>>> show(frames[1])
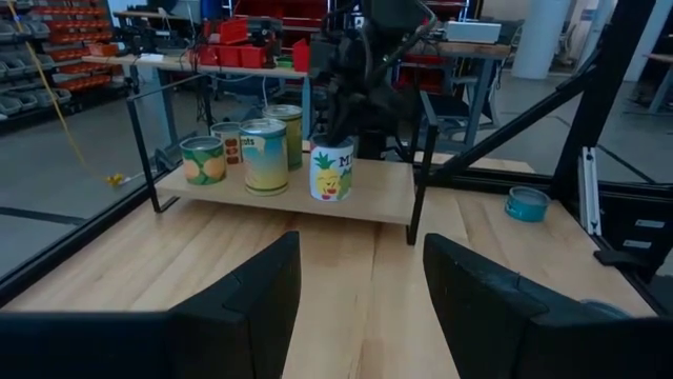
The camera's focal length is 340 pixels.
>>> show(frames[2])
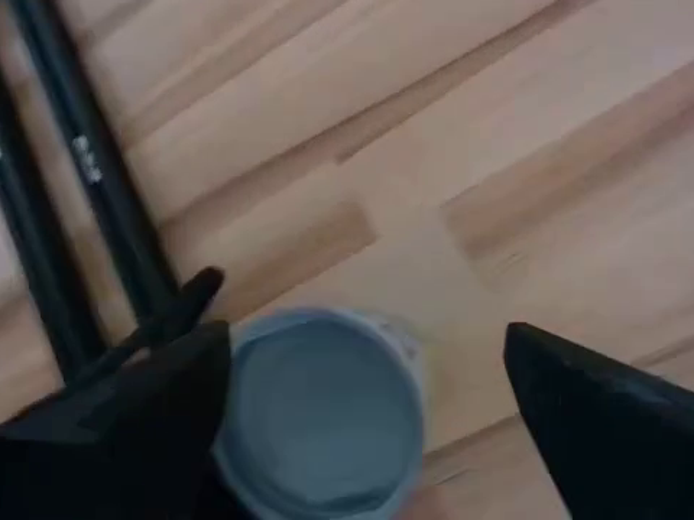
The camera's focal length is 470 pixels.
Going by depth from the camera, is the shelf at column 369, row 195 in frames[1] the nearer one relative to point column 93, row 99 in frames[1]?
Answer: Yes
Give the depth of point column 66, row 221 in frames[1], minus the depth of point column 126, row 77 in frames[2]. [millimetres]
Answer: 1730mm
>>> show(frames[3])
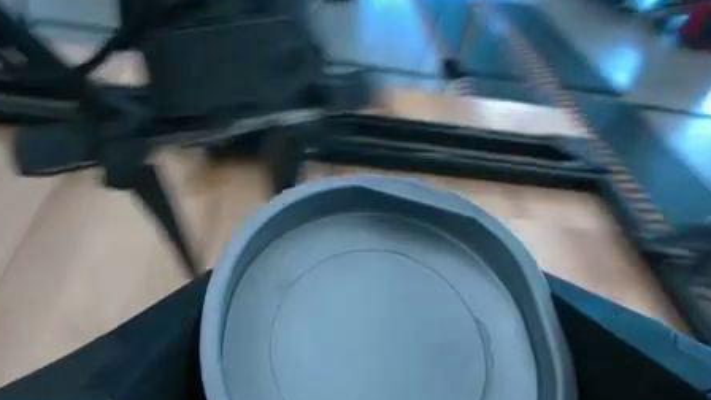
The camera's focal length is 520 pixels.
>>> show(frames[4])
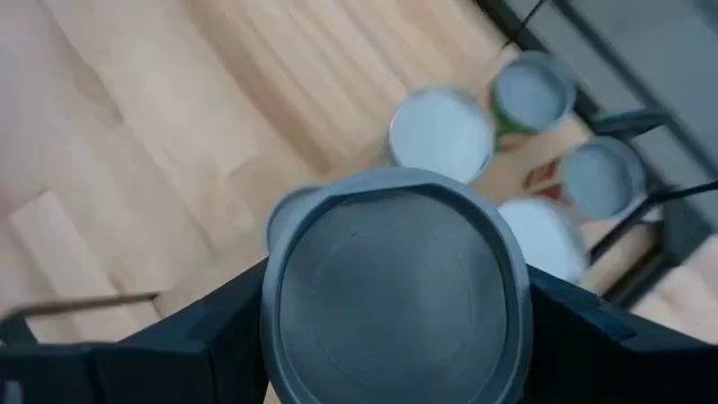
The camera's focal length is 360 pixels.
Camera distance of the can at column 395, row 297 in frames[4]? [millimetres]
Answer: 90mm
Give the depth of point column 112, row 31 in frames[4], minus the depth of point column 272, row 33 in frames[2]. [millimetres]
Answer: 134mm
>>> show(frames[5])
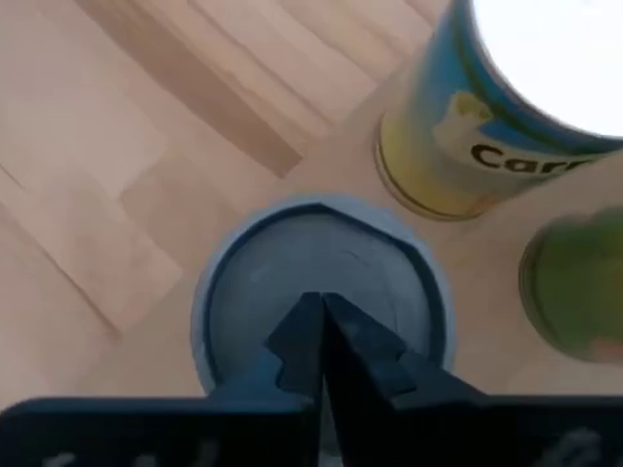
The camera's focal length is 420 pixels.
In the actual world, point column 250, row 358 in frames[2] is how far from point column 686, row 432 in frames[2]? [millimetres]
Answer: 105mm
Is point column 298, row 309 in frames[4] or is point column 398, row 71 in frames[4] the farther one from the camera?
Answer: Point column 398, row 71 in frames[4]
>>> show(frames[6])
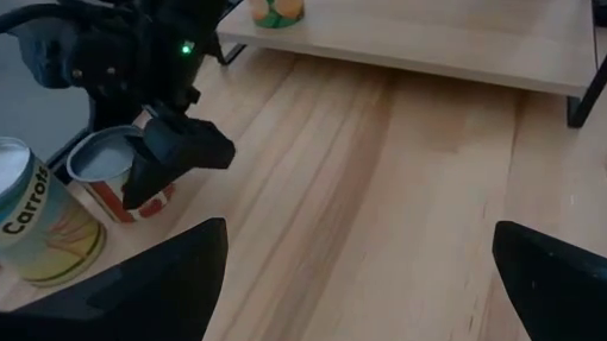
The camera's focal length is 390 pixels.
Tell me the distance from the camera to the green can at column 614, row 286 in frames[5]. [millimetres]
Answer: 139mm
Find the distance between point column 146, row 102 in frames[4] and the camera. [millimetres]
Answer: 363mm
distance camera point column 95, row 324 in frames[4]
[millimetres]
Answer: 322mm
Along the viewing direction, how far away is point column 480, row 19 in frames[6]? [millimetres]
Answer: 407mm
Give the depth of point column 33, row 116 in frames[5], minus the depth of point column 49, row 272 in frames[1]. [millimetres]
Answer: -178mm
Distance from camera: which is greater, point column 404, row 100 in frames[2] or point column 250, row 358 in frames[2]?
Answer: Point column 404, row 100 in frames[2]
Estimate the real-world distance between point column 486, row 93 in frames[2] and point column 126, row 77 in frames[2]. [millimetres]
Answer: 197mm
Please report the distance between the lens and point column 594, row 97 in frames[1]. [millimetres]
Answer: 547mm
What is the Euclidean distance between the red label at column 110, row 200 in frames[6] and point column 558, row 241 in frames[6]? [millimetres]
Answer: 315mm
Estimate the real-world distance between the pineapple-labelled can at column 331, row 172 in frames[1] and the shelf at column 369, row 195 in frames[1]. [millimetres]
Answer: 83mm
